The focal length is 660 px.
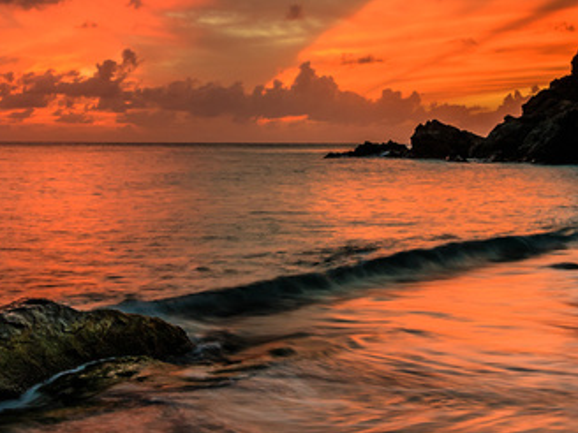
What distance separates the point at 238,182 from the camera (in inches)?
1731

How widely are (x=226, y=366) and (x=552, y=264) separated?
29.9 ft

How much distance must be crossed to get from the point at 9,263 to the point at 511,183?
32.0m

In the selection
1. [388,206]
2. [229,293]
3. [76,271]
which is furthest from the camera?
[388,206]

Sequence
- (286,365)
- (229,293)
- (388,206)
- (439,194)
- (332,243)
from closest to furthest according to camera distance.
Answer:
(286,365) → (229,293) → (332,243) → (388,206) → (439,194)

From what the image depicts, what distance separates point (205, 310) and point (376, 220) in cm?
1232

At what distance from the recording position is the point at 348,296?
37.6ft

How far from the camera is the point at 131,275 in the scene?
42.1ft

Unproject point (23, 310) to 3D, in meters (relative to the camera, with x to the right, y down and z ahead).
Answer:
(-2.66, 0.93, 6.88)

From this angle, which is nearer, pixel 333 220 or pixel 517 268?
pixel 517 268

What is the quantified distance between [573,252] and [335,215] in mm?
9404

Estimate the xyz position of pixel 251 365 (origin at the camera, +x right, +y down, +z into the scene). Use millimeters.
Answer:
(-395, 1566, 7255)

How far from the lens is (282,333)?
29.3ft

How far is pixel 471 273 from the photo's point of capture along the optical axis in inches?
528

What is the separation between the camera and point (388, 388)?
617cm

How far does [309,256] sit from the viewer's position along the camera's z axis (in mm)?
14801

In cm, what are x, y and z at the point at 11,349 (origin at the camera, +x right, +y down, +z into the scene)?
(-253, 119, 627)

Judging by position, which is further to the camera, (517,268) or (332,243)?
(332,243)

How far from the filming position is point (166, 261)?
14.3 m

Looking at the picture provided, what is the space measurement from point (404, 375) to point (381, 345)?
139 centimetres

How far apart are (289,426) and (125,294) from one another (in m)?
6.63

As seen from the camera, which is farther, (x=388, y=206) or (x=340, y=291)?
(x=388, y=206)

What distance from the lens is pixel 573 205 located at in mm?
25548
